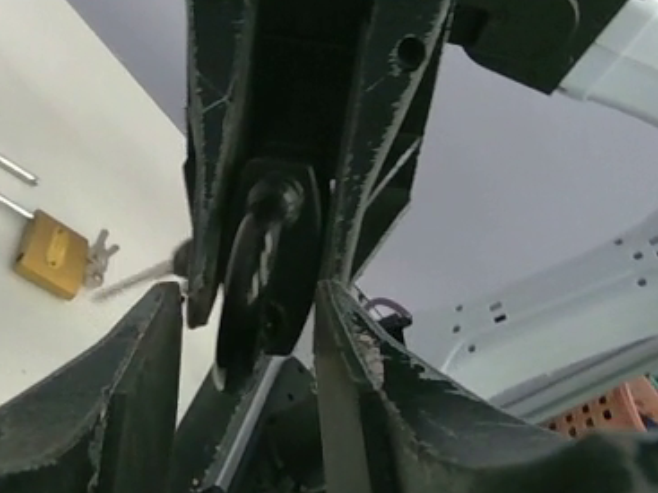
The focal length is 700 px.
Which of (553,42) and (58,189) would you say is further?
(58,189)

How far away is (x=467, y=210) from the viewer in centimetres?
77.7

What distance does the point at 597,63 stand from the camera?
305 millimetres

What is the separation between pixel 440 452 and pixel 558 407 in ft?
2.580

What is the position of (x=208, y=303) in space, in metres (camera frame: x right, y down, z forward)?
(-0.032, 0.015, 0.181)

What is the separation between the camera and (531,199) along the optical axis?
0.759 m

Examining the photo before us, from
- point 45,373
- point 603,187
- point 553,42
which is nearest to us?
point 553,42

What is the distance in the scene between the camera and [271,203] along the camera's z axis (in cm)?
17.1

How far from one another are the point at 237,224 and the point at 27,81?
17.98 inches

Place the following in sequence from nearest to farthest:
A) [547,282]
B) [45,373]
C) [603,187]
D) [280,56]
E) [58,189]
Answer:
[280,56] < [45,373] < [547,282] < [58,189] < [603,187]

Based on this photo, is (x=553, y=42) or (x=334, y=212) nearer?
(x=334, y=212)

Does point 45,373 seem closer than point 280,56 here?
No

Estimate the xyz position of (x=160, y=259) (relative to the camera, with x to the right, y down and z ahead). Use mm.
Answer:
(-142, 10, 579)

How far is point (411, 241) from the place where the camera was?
805 mm

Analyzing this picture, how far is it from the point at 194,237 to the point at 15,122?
410 mm

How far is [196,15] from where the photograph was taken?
0.181 metres

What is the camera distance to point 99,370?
93 mm

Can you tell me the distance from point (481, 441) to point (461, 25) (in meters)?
0.235

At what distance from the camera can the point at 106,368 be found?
0.306 ft

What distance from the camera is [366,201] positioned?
0.183m

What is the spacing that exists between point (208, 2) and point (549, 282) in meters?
0.353

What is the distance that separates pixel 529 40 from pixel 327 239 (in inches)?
5.93

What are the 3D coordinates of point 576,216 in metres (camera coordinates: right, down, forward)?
(0.256, -0.033, 0.759)
